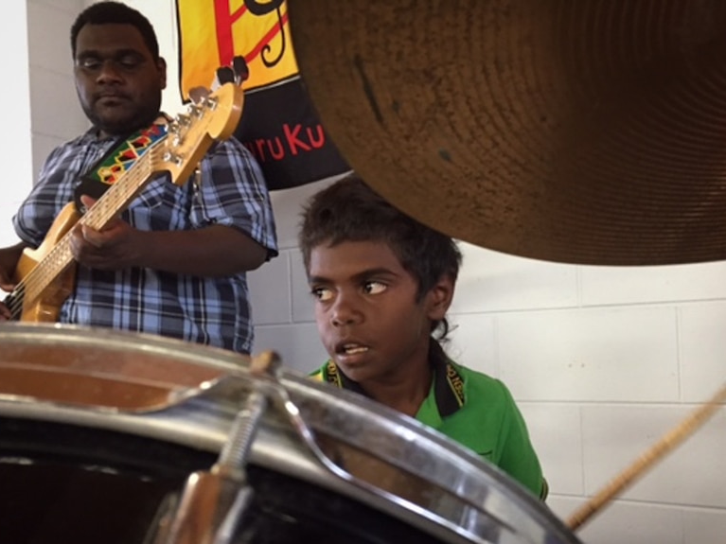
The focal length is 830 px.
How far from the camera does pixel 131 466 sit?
31 centimetres

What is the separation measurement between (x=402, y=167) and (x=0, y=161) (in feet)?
4.77

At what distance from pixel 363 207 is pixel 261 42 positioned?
0.53m

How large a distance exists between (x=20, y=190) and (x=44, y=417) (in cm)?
155

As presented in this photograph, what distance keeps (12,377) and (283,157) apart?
1125 millimetres

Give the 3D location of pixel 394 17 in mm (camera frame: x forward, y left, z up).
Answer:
(468, -18, 143)

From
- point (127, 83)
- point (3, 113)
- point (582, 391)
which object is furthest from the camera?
point (3, 113)

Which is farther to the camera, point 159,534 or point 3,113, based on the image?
point 3,113

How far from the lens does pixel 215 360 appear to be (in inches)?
12.3

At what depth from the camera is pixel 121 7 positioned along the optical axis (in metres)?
1.47

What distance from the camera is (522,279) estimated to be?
4.00 feet

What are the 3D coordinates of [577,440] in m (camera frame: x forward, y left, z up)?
(1.17, -0.30, -0.24)

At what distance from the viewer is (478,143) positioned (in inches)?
21.2

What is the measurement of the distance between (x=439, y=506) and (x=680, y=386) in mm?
881

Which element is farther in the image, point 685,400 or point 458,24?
point 685,400

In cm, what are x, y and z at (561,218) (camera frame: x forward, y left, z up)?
(60, -14, 4)

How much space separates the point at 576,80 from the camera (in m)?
0.53

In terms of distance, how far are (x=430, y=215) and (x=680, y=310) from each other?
0.66 m

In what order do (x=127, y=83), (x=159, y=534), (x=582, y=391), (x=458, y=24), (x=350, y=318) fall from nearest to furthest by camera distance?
1. (x=159, y=534)
2. (x=458, y=24)
3. (x=350, y=318)
4. (x=582, y=391)
5. (x=127, y=83)

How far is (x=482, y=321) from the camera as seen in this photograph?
126 centimetres

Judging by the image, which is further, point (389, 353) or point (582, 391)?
point (582, 391)

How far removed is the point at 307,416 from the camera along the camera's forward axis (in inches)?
11.8

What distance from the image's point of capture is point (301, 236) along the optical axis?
1129mm
